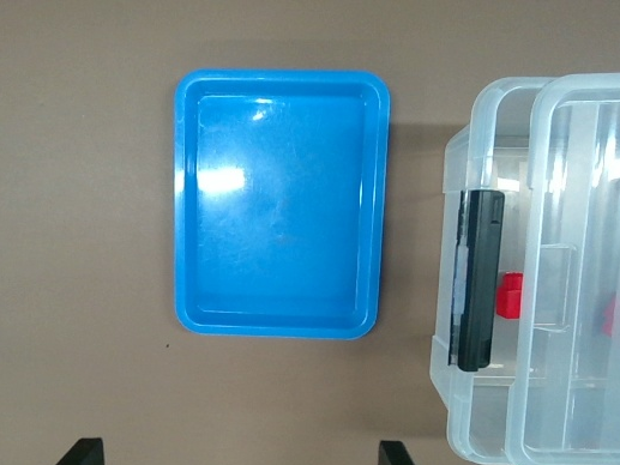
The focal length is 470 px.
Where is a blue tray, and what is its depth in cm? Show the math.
Location: (281, 150)
Endpoints: (276, 334), (283, 70)
Size in the image = √((283 - 276)² + (334 - 70)²) = 264 px
Physical size ≈ 33.1 cm
Distance = focal length · physical size / size in the image = 470 · 33.1 / 264 = 58.9 cm
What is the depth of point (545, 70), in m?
0.58
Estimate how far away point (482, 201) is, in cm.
43.4
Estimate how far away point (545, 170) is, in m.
0.41
